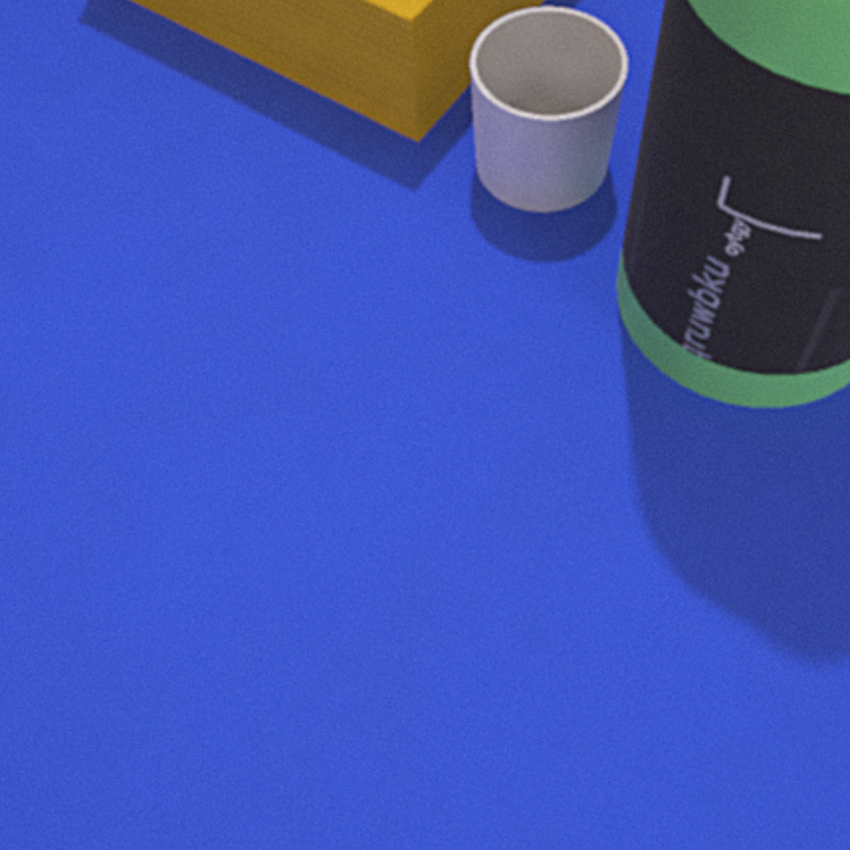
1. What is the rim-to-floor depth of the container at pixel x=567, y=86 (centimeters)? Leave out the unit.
3
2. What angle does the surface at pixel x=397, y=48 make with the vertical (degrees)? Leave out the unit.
0
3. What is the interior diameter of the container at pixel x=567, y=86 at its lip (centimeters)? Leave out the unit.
4
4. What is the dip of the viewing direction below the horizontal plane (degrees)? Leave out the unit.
61
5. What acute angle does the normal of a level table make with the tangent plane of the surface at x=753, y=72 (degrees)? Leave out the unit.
1
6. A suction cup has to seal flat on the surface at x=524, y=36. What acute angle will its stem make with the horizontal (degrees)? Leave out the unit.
2
